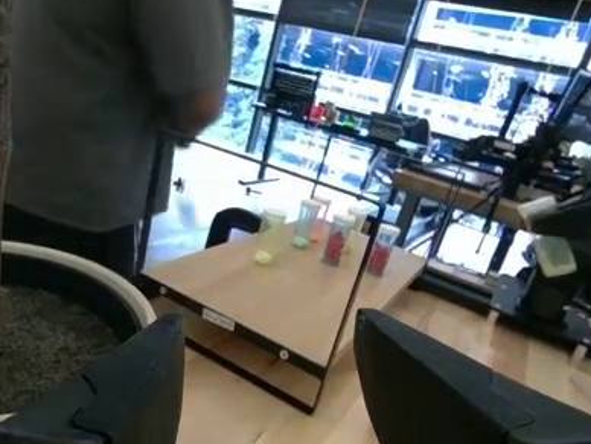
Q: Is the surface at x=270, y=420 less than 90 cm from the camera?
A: yes
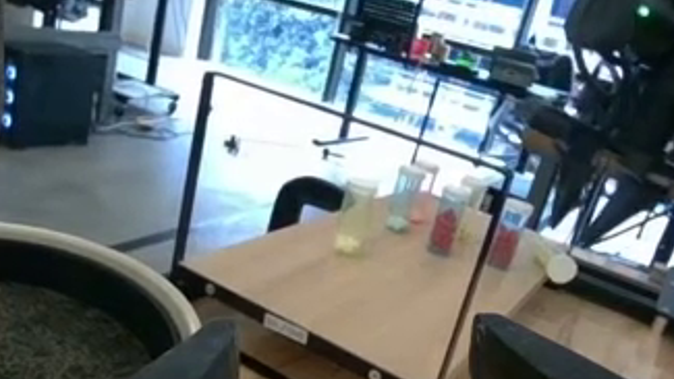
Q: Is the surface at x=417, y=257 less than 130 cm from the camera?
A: yes
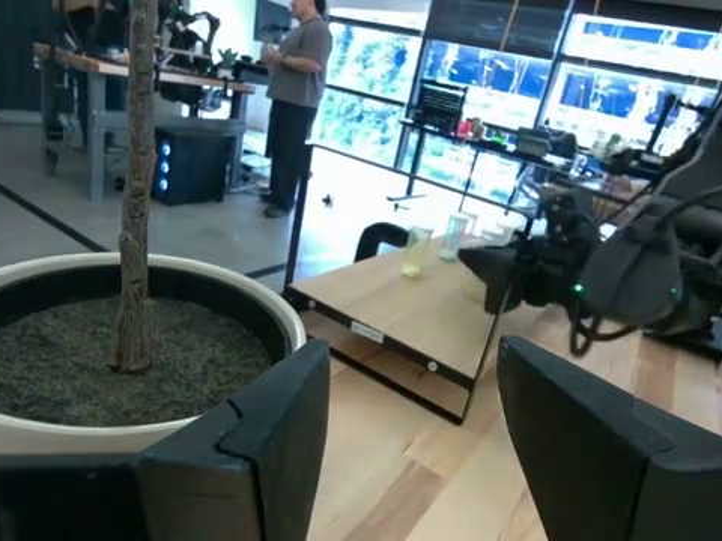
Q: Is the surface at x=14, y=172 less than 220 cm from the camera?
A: no
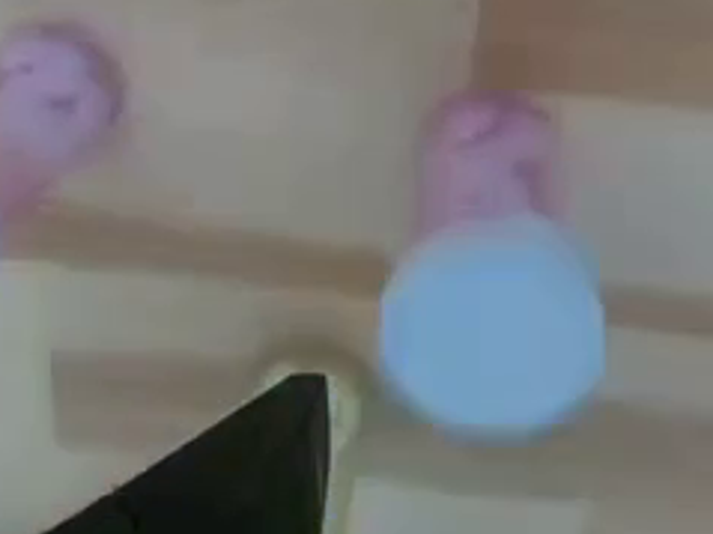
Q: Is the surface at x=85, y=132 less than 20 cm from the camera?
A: yes
